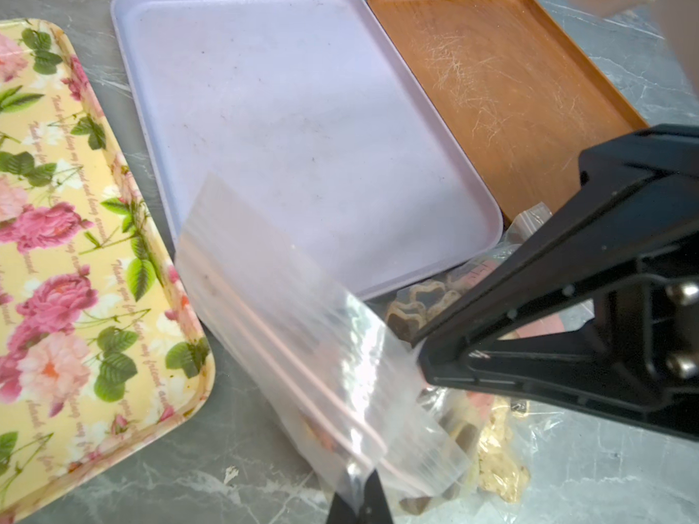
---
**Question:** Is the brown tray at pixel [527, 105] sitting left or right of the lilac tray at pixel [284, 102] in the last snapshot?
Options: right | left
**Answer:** right

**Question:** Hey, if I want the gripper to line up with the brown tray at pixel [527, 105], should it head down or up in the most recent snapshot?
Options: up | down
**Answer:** up

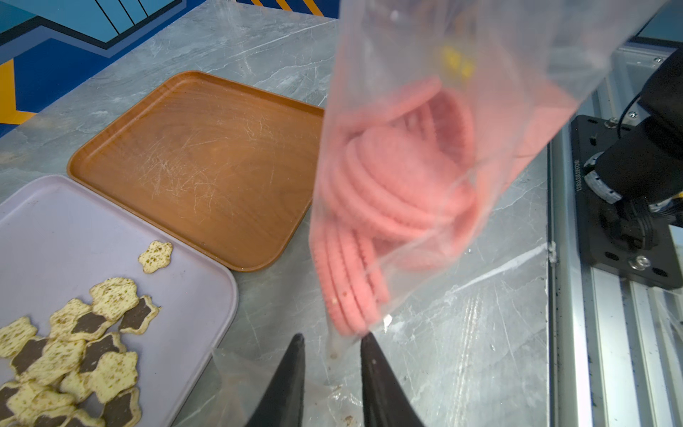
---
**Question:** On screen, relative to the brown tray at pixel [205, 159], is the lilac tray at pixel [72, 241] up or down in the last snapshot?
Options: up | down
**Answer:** down

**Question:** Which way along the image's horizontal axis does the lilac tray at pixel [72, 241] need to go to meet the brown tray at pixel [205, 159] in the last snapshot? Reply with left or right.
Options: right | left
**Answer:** right

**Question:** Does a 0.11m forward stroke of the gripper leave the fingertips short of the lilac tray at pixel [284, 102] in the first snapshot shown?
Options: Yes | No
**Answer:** Yes

